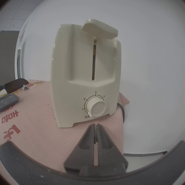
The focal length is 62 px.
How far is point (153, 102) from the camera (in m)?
0.277
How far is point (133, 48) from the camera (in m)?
0.246
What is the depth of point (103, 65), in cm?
10.0
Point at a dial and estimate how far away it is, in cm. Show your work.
Location: (95, 108)
Edge pixels: (94, 96), (98, 116)
Apparent span = √((98 - 94)² + (116 - 96)²) = 20 px
True span ≈ 3.2 cm
Depth = focal length × true span / apparent span = 62 × 3.2 / 20 = 9.9 cm
